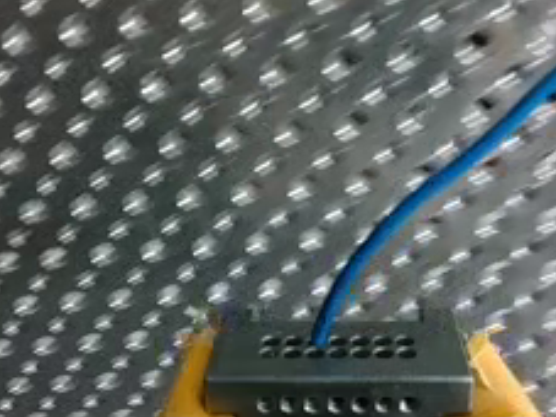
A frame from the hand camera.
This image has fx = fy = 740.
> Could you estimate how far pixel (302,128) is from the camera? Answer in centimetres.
Somewhere near 24.1 centimetres.
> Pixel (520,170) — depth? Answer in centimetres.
23.3 centimetres from the camera.
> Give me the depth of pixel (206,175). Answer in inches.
It's roughly 10.1 inches from the lens.
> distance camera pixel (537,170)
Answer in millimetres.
About 232 millimetres from the camera.
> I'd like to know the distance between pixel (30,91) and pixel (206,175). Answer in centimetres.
Best guess: 6.3 centimetres.
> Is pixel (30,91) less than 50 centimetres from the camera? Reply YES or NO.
YES.
